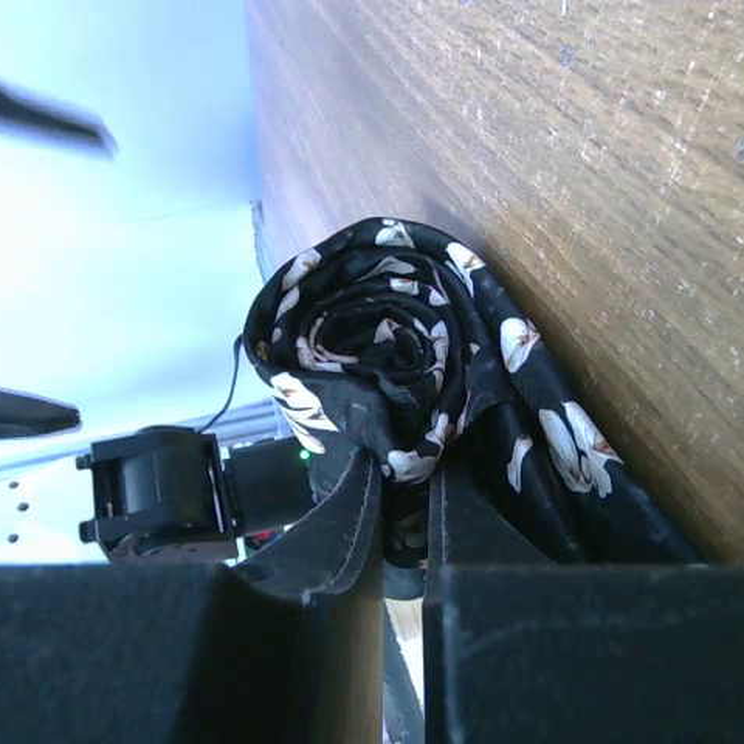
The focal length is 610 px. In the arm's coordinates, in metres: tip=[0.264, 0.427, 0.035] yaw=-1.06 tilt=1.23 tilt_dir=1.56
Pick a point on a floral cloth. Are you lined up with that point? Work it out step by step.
Floral cloth: at (389, 344)
Going straight down, the gripper lands at: (414, 455)
Gap right in the picture ≈ -0.005 m
Gap up in the picture ≈ 0.027 m
Picture right, in the arm's axes = (cos(yaw), sin(yaw)) = (cos(-1.06), sin(-1.06)) = (0.489, -0.872)
Picture up, in the arm's axes = (-sin(yaw), cos(yaw)) = (0.872, 0.489)
Move = gap right · picture right + gap up · picture up = -0.005 · (0.489, -0.872) + 0.027 · (0.872, 0.489) = (0.021, 0.018) m
New position = tip + move = (0.264, 0.427) + (0.021, 0.018) = (0.285, 0.445) m
Distance to move = √(0.021² + 0.018²) = 0.028 m
Lined up (within 0.02 m)? 0.028 ≥ 0.02, so no
